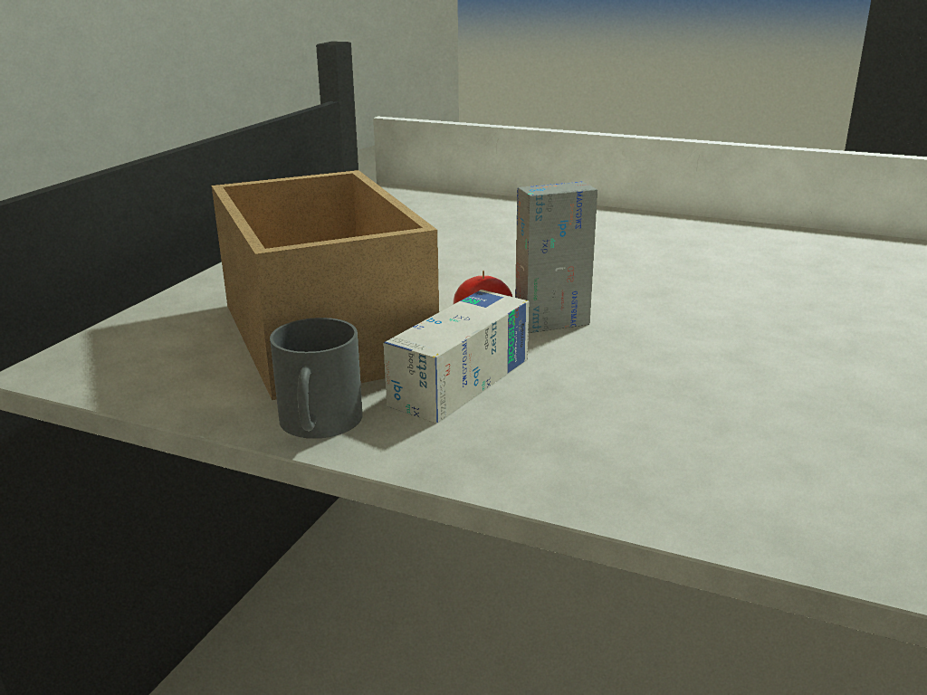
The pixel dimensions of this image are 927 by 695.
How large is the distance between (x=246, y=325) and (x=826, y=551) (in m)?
0.683

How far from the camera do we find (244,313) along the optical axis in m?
1.056

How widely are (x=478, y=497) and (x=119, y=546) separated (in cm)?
87.1

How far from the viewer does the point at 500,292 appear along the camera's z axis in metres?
1.090

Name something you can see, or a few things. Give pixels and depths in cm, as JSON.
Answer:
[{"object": "mug", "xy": [317, 376], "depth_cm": 86.4}]

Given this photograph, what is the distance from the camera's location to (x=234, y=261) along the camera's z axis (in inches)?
41.95

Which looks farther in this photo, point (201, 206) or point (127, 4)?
point (127, 4)

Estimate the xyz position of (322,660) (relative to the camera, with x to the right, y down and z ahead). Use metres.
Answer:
(-0.262, 0.582, 1.630)

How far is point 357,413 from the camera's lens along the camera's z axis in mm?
912

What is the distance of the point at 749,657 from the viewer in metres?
1.627

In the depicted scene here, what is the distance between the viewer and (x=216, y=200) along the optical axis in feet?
3.678

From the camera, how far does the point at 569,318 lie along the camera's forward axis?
3.725ft

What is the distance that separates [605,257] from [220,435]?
722 mm

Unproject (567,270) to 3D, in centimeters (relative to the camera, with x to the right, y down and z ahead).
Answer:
(13.1, -9.8, 110.5)

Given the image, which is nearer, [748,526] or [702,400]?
[748,526]

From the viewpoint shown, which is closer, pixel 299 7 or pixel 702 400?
pixel 702 400

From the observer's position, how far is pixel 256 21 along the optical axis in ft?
15.402

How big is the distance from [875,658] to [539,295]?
3.478 ft
